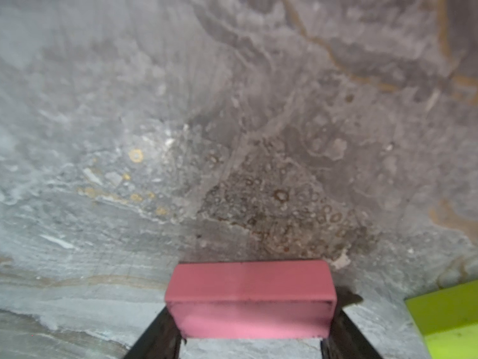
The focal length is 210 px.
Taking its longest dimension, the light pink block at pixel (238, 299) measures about 2 in.
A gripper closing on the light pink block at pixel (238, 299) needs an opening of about 1 in.
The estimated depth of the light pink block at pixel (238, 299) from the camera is 3 in.
